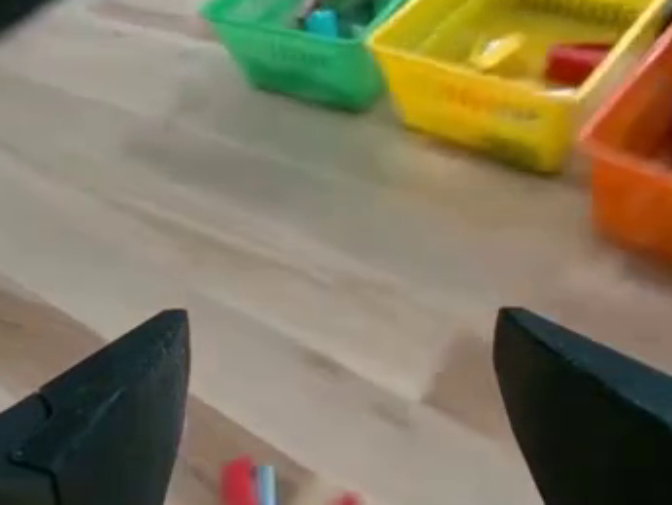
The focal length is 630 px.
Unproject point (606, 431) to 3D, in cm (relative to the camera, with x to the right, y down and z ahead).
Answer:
(3.2, 2.1, 7.9)

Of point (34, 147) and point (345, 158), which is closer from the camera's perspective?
point (345, 158)

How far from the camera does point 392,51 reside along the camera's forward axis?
0.31 m

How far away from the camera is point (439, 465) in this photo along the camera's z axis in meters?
0.24

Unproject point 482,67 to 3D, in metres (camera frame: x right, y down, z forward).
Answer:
(0.082, -0.105, 0.358)

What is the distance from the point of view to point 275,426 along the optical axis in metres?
0.26

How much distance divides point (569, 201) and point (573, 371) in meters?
0.25

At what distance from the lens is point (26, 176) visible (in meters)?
0.39

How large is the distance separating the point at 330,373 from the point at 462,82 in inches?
5.80

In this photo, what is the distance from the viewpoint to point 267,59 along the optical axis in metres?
0.38

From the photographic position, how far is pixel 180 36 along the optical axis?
483 mm

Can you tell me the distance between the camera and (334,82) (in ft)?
1.19

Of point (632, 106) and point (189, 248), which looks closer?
point (632, 106)

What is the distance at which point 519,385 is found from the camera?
10.0 cm

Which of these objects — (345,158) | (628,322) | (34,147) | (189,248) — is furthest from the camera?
(34,147)

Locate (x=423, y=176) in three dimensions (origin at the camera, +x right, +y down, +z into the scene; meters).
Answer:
(0.046, -0.041, 0.340)

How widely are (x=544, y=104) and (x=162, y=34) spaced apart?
1.084 ft

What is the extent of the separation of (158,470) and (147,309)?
0.754 ft

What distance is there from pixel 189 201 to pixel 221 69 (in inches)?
5.28

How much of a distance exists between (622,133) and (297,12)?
0.24 m

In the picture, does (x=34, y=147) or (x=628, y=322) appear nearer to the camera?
(x=628, y=322)

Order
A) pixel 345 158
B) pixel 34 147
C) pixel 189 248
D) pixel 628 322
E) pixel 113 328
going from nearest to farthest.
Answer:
pixel 628 322 < pixel 113 328 < pixel 189 248 < pixel 345 158 < pixel 34 147

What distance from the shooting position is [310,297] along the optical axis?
30.0 centimetres
